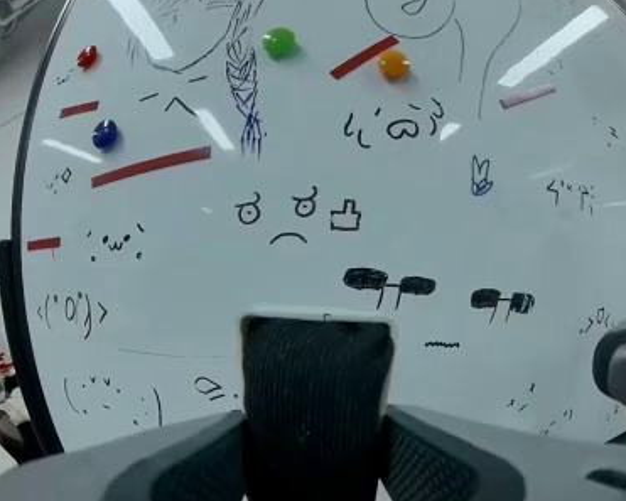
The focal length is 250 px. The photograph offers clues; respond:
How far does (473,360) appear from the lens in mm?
209

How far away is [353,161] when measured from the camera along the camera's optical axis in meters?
0.21

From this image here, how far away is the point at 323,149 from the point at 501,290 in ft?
0.69

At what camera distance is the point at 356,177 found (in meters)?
0.21

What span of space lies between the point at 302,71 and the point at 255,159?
0.09 meters

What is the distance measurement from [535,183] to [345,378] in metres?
0.28

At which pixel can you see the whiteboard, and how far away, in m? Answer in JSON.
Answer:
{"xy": [358, 112], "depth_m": 0.209}

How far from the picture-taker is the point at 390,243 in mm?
209

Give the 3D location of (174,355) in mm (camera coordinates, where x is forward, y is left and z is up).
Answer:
(206, 129, -95)

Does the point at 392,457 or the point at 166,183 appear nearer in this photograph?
the point at 392,457

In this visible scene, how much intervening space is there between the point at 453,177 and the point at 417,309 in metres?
0.12

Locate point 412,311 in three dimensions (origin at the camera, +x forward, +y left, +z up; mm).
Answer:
(209, -87, -51)

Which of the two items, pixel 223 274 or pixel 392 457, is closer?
pixel 392 457

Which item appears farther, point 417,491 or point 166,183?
point 166,183

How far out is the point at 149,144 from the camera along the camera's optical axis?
0.21m

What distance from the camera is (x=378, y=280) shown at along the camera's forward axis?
0.21 m

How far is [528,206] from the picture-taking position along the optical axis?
0.694ft

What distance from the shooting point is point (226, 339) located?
206 millimetres
